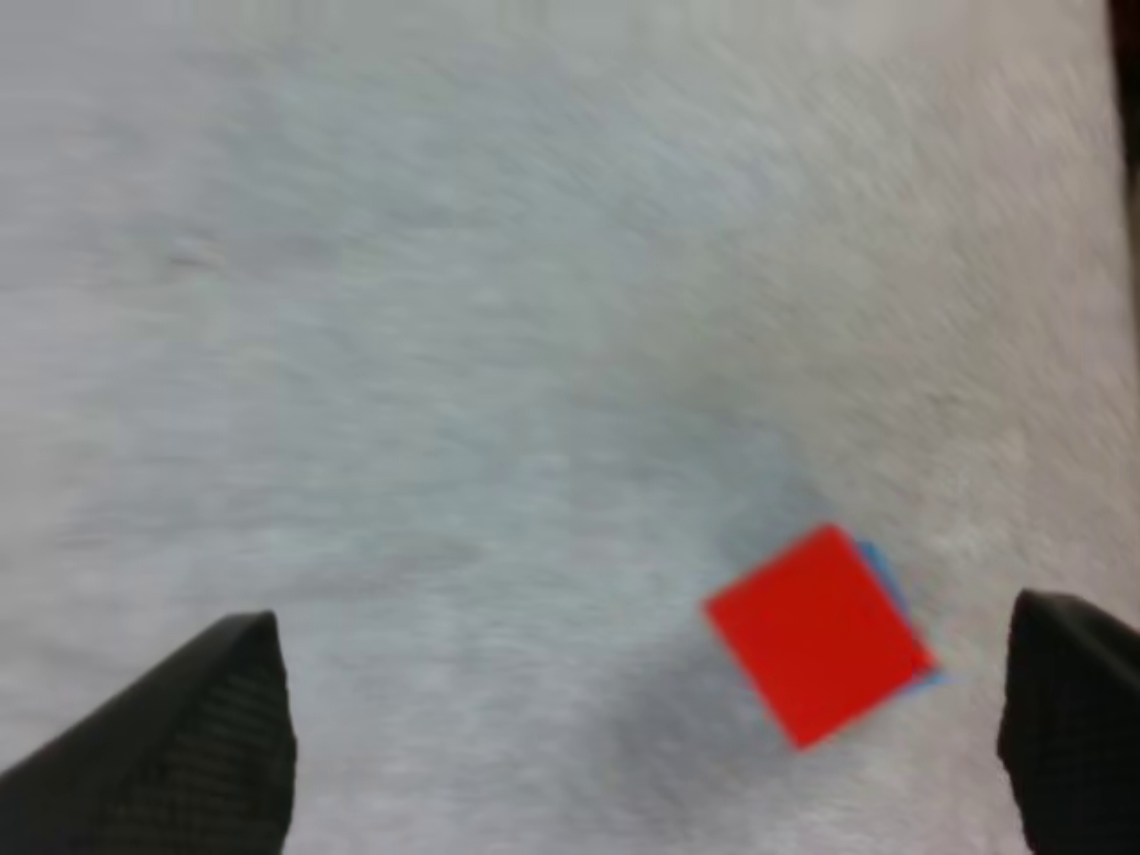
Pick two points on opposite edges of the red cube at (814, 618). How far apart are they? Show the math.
Real size ~ 3.9 cm
Edges: (773, 557), (873, 706)
Size in pixels = sqrt((873 - 773)**2 + (706 - 557)**2) = 179 px
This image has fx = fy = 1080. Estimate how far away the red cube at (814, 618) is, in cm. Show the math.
Depth = focal length * real size / size in pixels = 1080 * 3.9 / 179 = 23.5 cm
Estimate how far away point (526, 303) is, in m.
0.318
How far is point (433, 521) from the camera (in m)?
0.314
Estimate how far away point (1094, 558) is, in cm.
30.7
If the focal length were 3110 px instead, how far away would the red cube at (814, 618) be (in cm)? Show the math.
Depth = focal length * real size / size in pixels = 3110 * 3.9 / 179 = 67.8 cm
